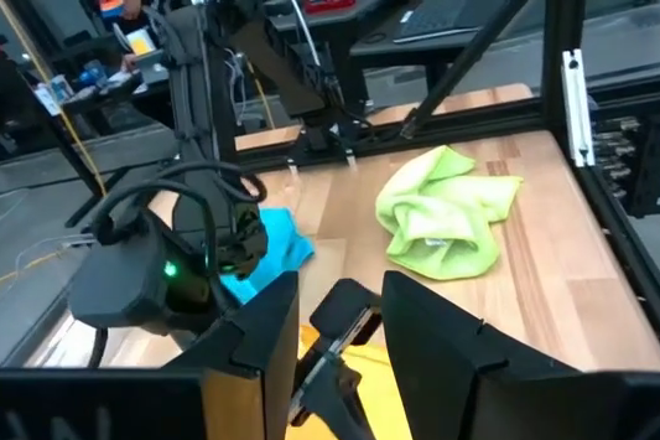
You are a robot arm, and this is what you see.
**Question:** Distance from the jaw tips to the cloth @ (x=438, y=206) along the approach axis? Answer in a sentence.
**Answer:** The approach depth from the fingertips to the cloth @ (x=438, y=206) is about 36.3 centimetres.

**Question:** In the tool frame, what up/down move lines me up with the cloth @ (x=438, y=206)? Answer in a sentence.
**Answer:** The TCP, moving up or down in gripper coordinates to center on the cloth @ (x=438, y=206), needs to go 8.4 centimetres down.

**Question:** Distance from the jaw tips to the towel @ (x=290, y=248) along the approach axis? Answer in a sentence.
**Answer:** The approach depth from the fingertips to the towel @ (x=290, y=248) is about 39.1 centimetres.

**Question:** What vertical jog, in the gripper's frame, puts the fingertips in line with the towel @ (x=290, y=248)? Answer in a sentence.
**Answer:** The up/down move of the end effector in its own frame that lines it up with the towel @ (x=290, y=248) is 15.0 centimetres down.

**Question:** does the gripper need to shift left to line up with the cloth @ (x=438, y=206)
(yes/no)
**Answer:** No

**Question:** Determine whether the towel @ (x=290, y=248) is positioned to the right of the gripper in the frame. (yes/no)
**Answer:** No

